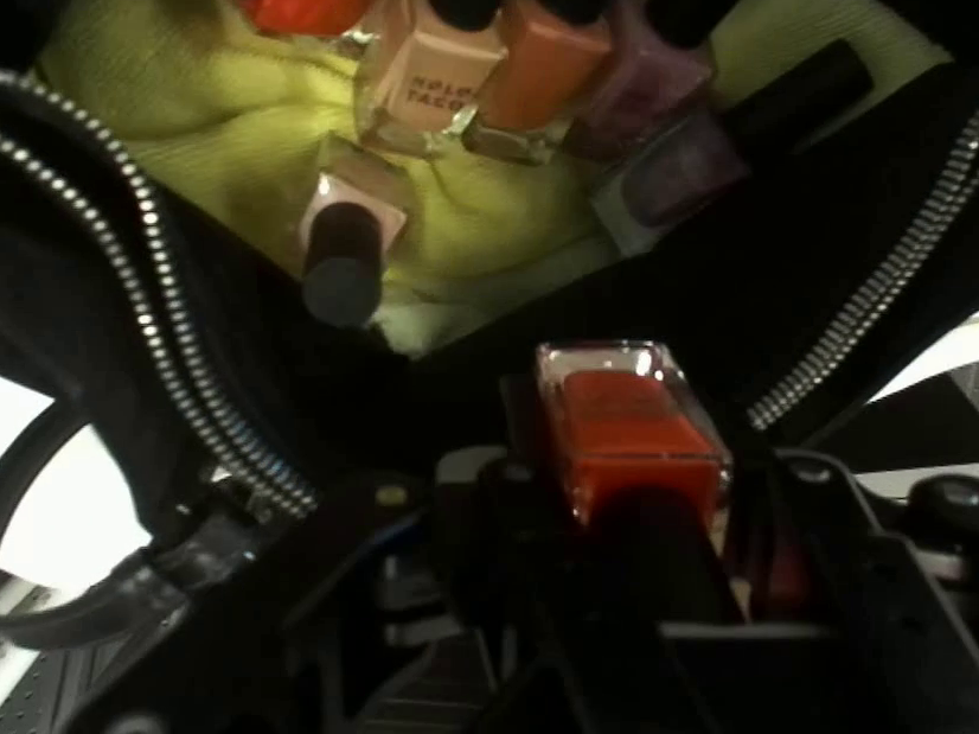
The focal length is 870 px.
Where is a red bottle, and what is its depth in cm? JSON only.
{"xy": [626, 414], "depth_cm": 14.1}
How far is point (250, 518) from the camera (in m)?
0.188
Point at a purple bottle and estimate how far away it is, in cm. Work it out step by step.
Position in the image: (699, 166)
Opposite edges: (601, 221), (857, 57)
Size in the image = √((857 − 601)² + (221 − 57)²) = 304 px
Actual size ≈ 7.9 cm
Depth = focal length × actual size / size in the image = 870 × 7.9 / 304 = 22.6 cm
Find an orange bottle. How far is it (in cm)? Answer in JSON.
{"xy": [550, 52], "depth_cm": 21.9}
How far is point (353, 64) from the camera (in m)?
0.236
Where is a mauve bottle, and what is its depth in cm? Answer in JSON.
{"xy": [653, 57], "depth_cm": 22.2}
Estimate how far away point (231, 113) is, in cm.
23.6
